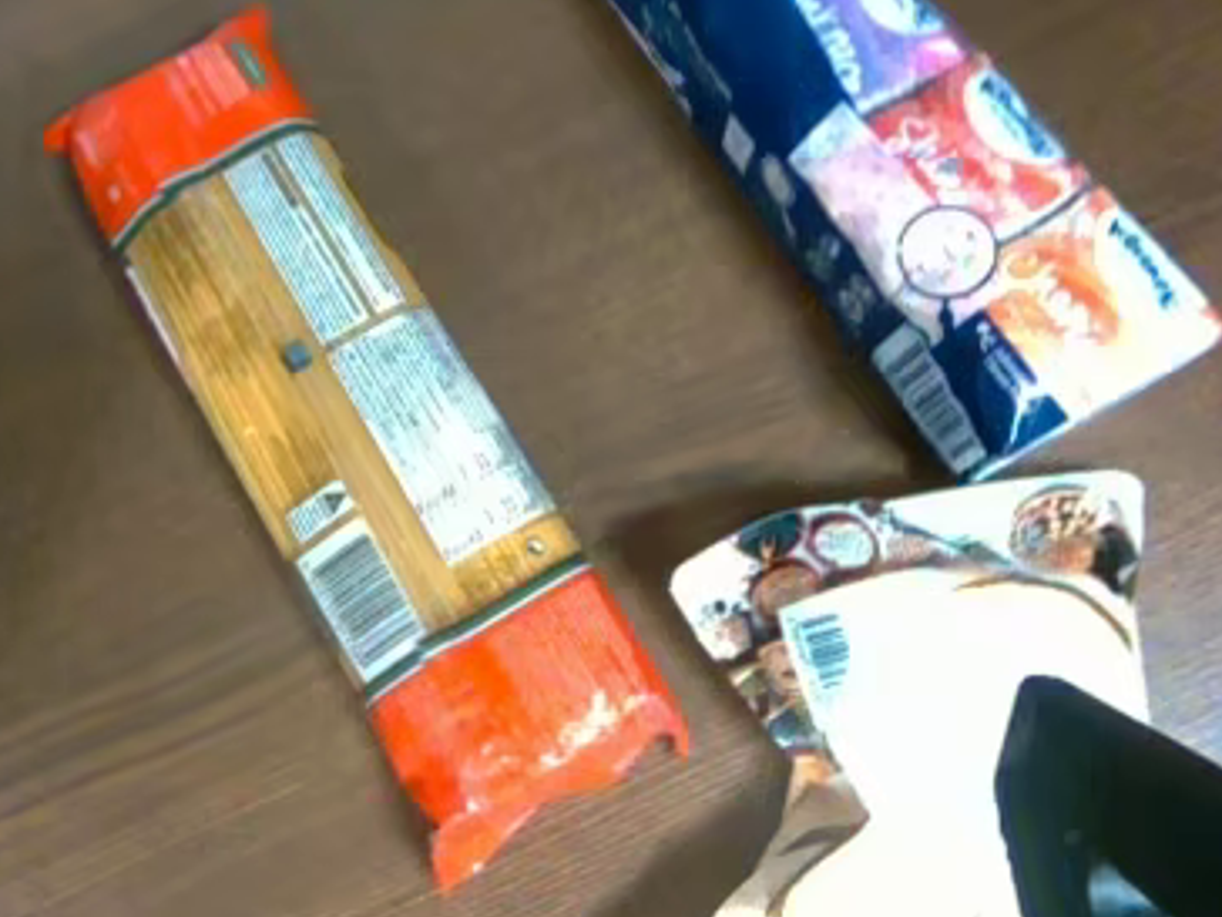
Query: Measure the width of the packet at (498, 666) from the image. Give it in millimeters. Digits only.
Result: 83
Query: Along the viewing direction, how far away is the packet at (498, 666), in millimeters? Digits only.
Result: 323
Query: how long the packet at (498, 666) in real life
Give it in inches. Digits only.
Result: 11.2
